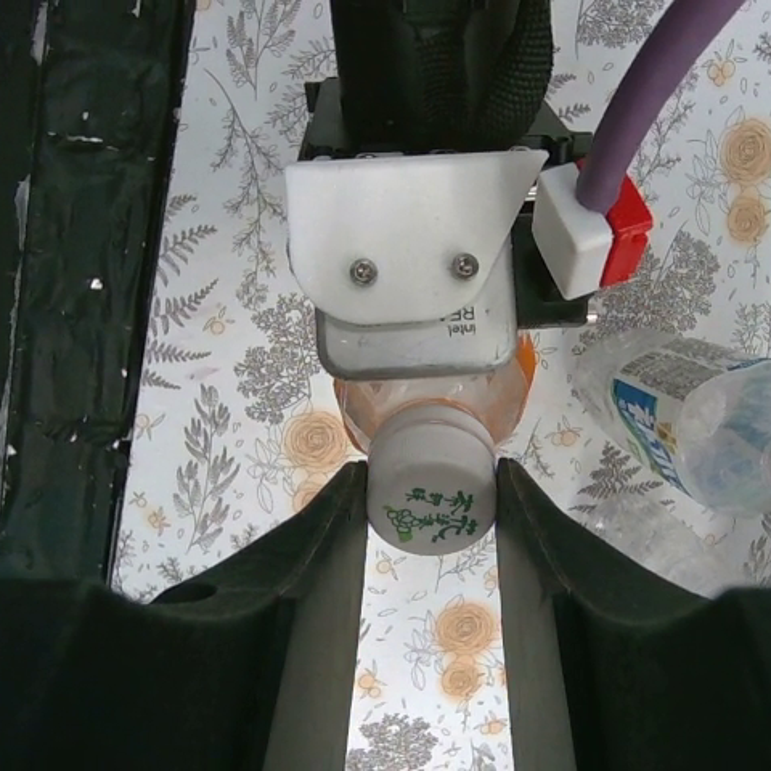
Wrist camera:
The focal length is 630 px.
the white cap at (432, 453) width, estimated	27mm
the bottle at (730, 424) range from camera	264mm
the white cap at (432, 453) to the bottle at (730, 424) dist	182mm
